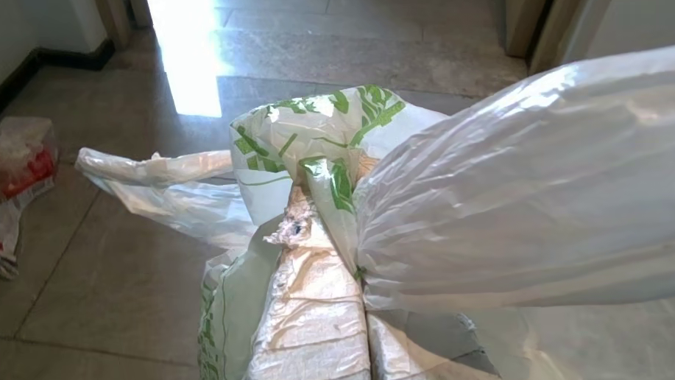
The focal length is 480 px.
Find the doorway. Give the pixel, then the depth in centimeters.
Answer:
(180, 20), 146.8 centimeters

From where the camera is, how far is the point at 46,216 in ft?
3.030

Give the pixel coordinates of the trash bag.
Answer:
(533, 173)

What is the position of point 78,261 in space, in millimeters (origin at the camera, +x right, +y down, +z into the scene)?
(-485, 134, 857)

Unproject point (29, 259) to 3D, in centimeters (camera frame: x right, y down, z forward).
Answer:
(-57.8, 13.1, 85.4)

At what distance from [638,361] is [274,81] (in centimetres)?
98.6

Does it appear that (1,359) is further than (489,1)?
No

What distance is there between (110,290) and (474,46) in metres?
1.163

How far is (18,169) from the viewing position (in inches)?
35.60

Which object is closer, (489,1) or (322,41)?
(322,41)

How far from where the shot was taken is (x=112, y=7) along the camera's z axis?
1.267m

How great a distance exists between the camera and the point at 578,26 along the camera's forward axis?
111.8 cm

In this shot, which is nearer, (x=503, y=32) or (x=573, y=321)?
(x=573, y=321)

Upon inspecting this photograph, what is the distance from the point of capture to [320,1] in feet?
5.215

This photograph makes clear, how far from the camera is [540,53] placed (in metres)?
1.249

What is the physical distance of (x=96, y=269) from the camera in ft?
2.777

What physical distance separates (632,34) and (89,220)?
1229 mm

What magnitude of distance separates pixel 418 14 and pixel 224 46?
622 mm

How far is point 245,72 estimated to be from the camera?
1.288 m
